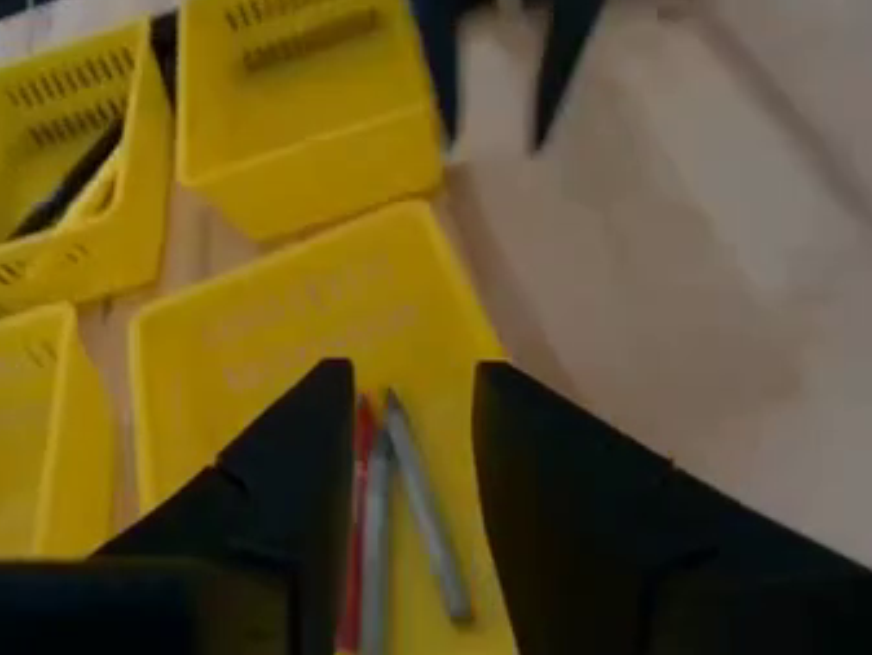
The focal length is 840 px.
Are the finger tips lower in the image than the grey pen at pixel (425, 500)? No.
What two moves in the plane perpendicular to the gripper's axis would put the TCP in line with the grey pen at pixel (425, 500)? The sideways and vertical offset from the gripper's axis to the grey pen at pixel (425, 500) is 0.5 inches right and 4.4 inches down.
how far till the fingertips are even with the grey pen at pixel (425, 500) The along-axis distance from the fingertips to the grey pen at pixel (425, 500) works out to 5.2 inches.
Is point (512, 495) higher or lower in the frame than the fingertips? In the frame, point (512, 495) appears lower than the fingertips.
